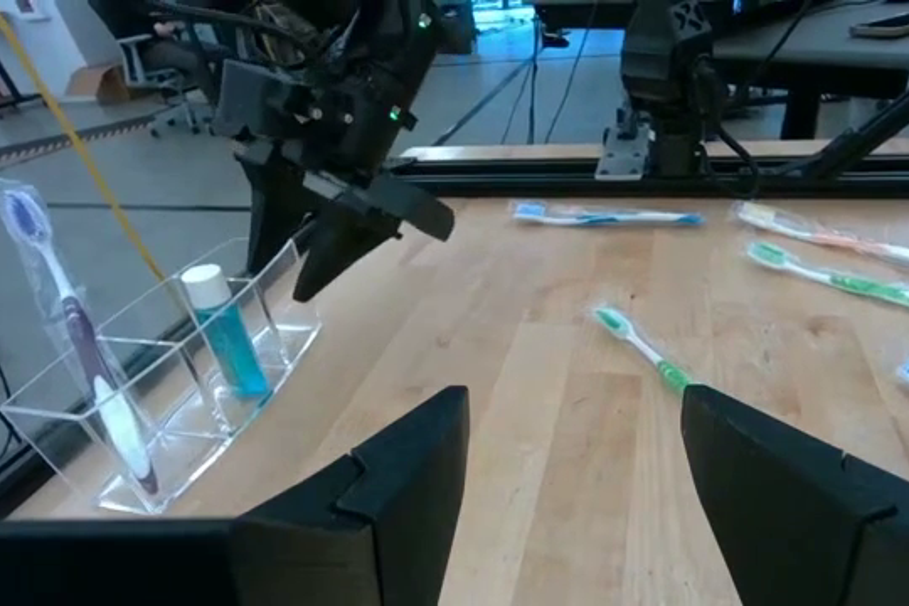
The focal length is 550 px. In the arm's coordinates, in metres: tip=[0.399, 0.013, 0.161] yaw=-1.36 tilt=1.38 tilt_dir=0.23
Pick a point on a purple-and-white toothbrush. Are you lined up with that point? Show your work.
Purple-and-white toothbrush: at (78, 335)
Where the gripper would land if lowered straight down: below the image
Gap right in the image ≈ -0.266 m
Gap up in the image ≈ 0.164 m
Image right, in the arm's axes = (cos(yaw), sin(yaw)) = (cos(-1.36), sin(-1.36)) = (0.209, -0.978)
Image up, in the arm's axes = (-sin(yaw), cos(yaw)) = (0.978, 0.209)
Move = gap right · image right + gap up · image up = -0.266 · (0.209, -0.978) + 0.164 · (0.978, 0.209) = (0.105, 0.294) m
Target = tip + move = (0.399, 0.013) + (0.105, 0.294) = (0.504, 0.307) m
Distance to move = √(0.105² + 0.294²) = 0.312 m
Lined up (within 0.02 m)? 0.312 ≥ 0.02, so no
